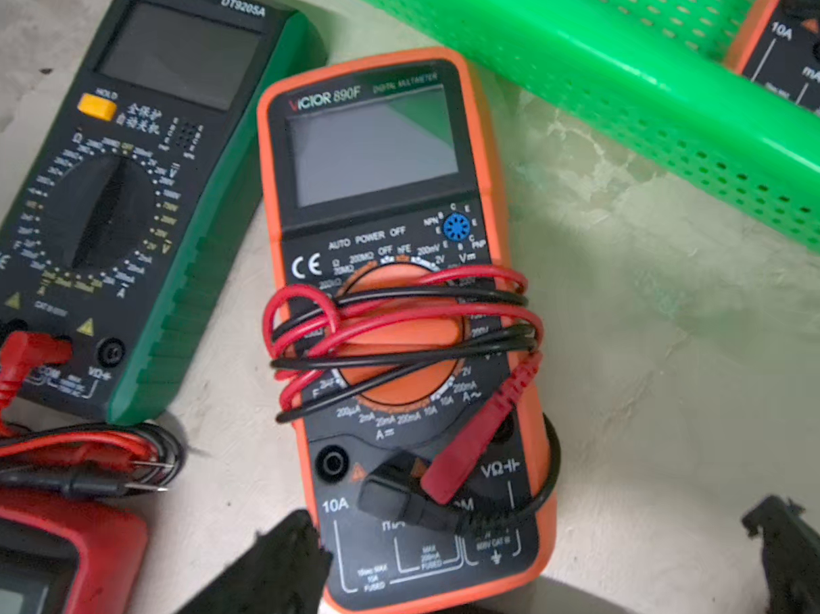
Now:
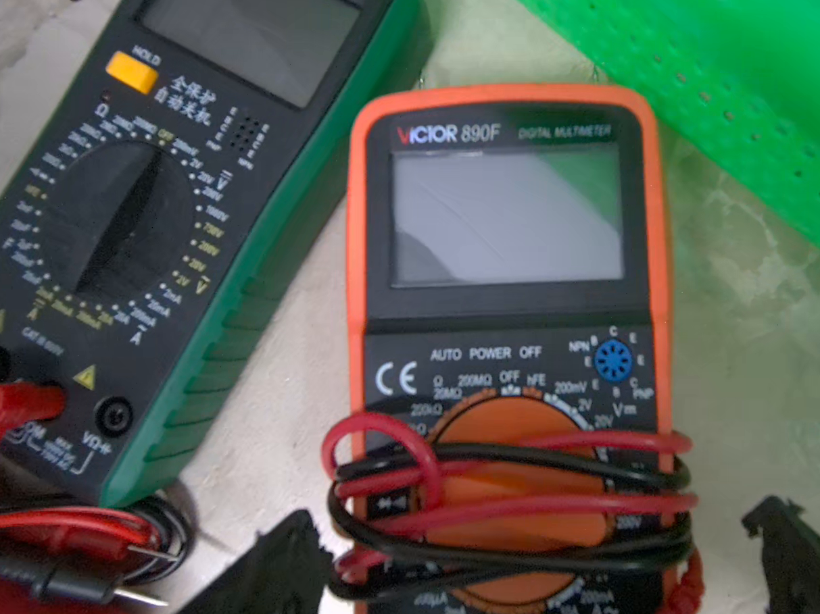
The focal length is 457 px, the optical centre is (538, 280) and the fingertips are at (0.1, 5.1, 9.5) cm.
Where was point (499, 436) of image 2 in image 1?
[380, 287]
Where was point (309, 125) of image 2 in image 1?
[233, 121]
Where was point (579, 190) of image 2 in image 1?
[420, 122]
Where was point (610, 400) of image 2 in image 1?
[457, 253]
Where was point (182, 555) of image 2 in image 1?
[177, 464]
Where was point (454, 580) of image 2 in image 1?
[361, 390]
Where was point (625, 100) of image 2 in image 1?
[445, 54]
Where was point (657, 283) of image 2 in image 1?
[481, 169]
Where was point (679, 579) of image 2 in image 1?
[520, 362]
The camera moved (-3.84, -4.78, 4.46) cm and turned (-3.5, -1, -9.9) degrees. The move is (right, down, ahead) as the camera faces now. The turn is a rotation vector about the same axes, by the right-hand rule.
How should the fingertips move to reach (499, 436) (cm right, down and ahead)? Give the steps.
In image 1: (380, 287)
Lens distortion: small
Without the rotation = (380, 287) rotated by (3.5, 1, 9.9) degrees = (392, 233)
Parallax in y = 233 - 436 = -203 px
Pixels from centre = 233 - 280 = -47 px
Depth = (focal length * move down - pixels from centre * move ahead) / parallax = (457 * (-4.78) - (-47) * 4.46) / (-203) = (-2184.46 - (-209.62)) / (-203) = -1974.84 / (-203) = 9.7 cm
Right of the camera ≈ -0.8 cm
Down from the camera ≈ 3.1 cm
Offset = (right, down, depth) - fingertips = (-0.8, 3.1, 9.7) - (0.1, 5.1, 9.5) = (-0.9, -2.0, 0.2) cm
Between the fingers? maybe
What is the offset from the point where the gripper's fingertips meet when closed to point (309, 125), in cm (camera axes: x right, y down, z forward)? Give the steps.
In image 1: (233, 121)
Lens distortion: small
Without the rotation = (233, 121) rotated by (3.5, 1, 9.9) degrees = (271, 40)
Parallax in y = 40 - 125 = -85 px
Pixels from centre = 40 - 280 = -240 px
Depth = (focal length * move down - pixels from centre * move ahead) / parallax = (457 * (-4.78) - (-240) * 4.46) / (-85) = (-2184.46 - (-1070.4)) / (-85) = -1114.06 / (-85) = 13.1 cm
Right of the camera ≈ -6.6 cm
Down from the camera ≈ -4.1 cm
Offset = (right, down, depth) - fingertips = (-6.6, -4.1, 13.1) - (0.1, 5.1, 9.5) = (-6.7, -9.2, 3.6) cm
Between the fingers? no
